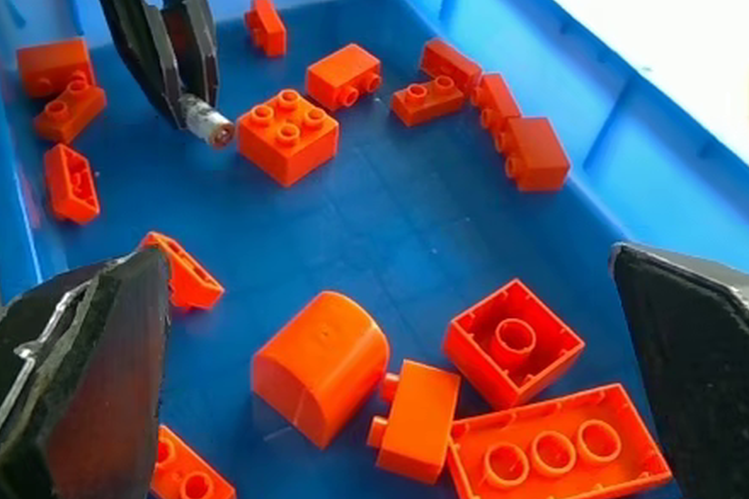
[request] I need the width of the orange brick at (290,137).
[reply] 3.5 centimeters
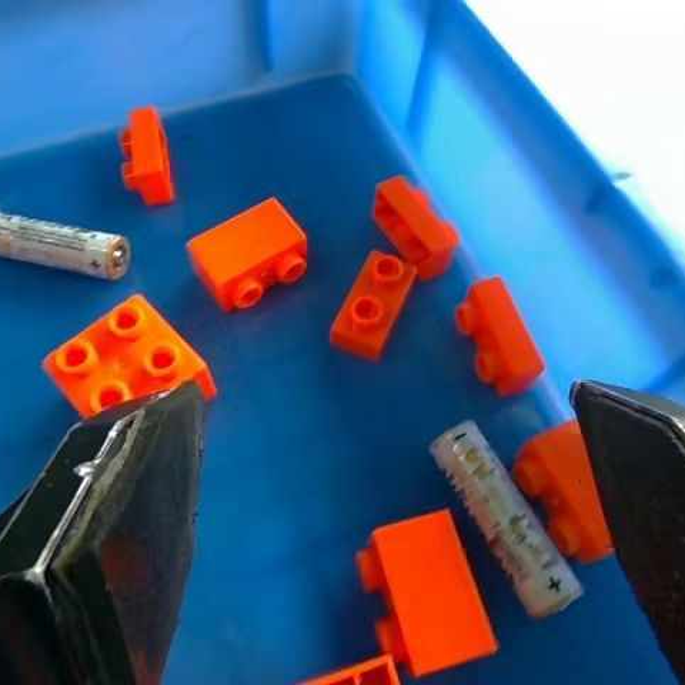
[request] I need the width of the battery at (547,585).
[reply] 1.3 centimeters
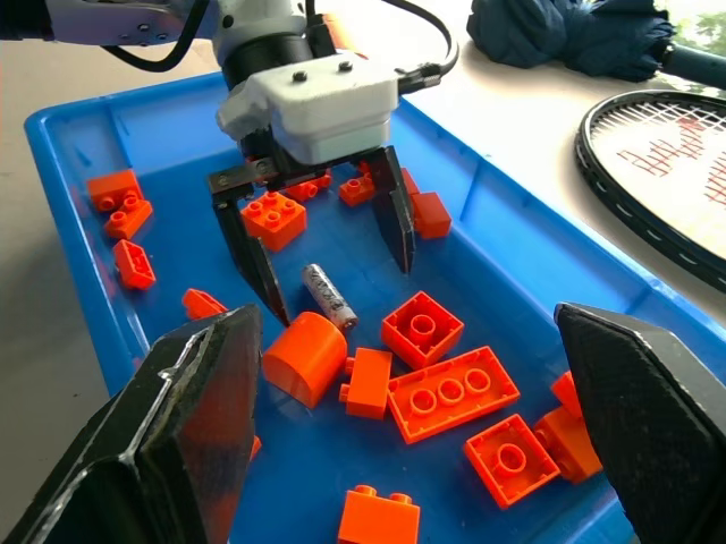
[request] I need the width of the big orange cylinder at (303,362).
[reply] 3.2 centimeters
